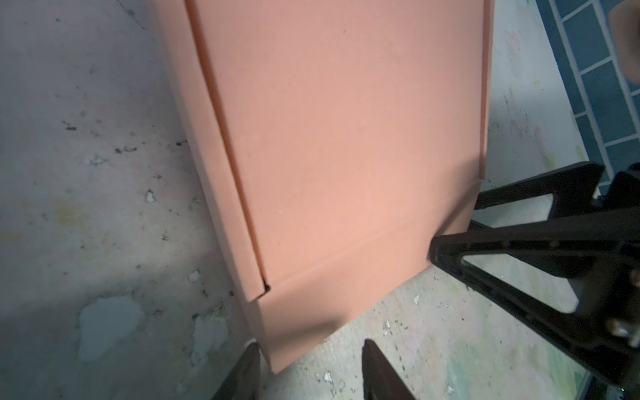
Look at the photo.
> From this vantage point, how far off is the spot at pixel (x=333, y=199)?
8.3 cm, roughly.
> How far back from the spot at pixel (x=184, y=385) is the spot at pixel (x=413, y=83) along the optical axis?
The spot at pixel (x=413, y=83) sits 2.4 cm further back.
> Does the camera see the spot at pixel (x=224, y=60) from a shorter distance than the spot at pixel (x=363, y=20)?
yes
> I'd like the distance from the camera to the spot at pixel (x=81, y=271).
Close to 7.8 cm.
> Tell me the distance from the viewpoint to the spot at pixel (x=245, y=54).
Looks like 6.2 cm.
